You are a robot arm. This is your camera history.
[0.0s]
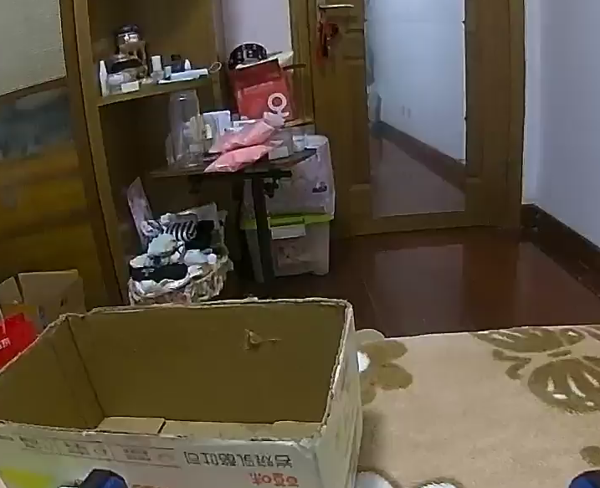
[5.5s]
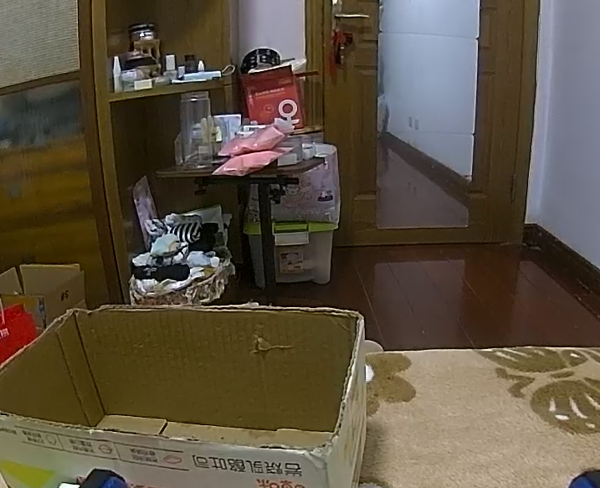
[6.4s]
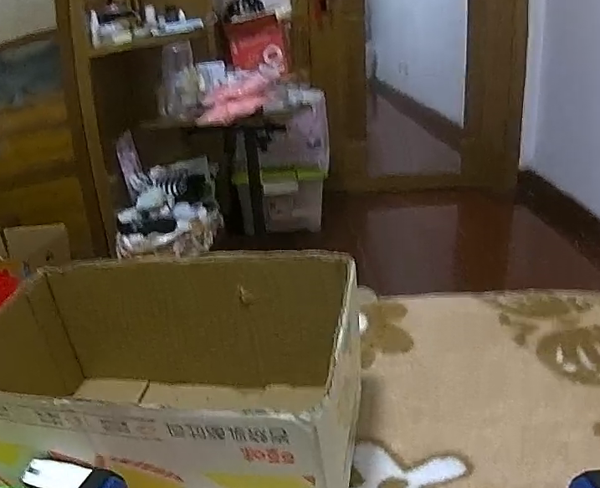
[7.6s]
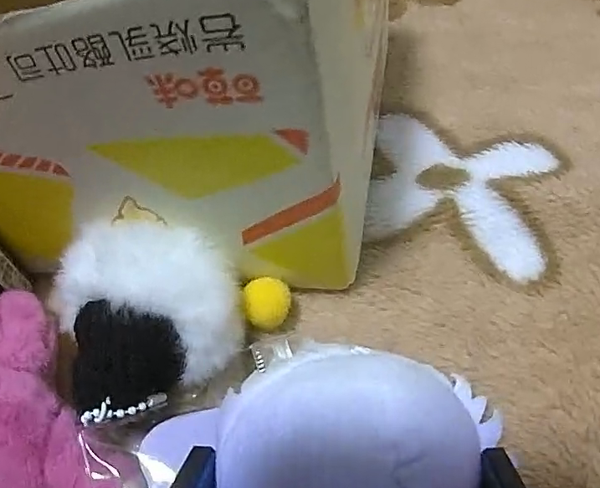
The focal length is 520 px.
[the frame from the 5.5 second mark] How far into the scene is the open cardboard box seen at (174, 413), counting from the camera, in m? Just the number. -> 0.41
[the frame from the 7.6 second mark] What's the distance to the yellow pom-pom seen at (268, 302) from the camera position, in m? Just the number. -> 0.16
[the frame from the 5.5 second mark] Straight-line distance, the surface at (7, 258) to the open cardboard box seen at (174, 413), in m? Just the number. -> 1.35
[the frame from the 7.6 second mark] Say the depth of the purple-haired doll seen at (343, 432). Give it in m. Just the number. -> 0.09
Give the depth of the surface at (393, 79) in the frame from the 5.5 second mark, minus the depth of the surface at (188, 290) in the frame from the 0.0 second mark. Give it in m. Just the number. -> 0.61
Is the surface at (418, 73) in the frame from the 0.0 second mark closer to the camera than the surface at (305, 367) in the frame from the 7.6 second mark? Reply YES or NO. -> NO
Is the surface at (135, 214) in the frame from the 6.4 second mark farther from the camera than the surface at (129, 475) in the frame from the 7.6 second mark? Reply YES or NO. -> YES
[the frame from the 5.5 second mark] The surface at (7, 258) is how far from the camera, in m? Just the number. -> 1.47
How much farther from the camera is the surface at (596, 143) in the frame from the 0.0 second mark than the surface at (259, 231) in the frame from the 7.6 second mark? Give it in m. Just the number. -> 1.41
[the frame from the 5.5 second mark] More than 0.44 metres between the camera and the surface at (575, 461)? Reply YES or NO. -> NO
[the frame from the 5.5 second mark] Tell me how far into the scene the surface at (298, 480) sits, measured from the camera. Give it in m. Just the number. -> 0.23
